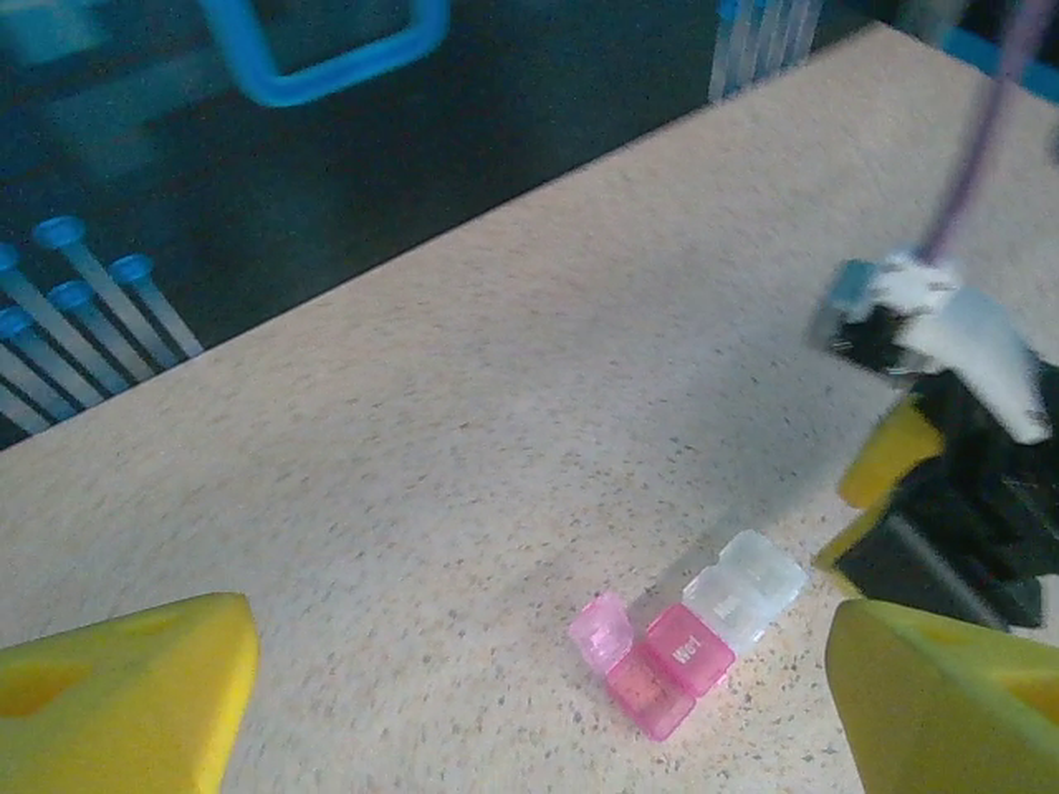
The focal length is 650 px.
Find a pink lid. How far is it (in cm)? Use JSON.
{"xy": [601, 632], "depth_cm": 30.5}
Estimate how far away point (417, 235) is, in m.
0.509
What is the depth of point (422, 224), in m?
0.504
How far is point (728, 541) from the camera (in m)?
0.366
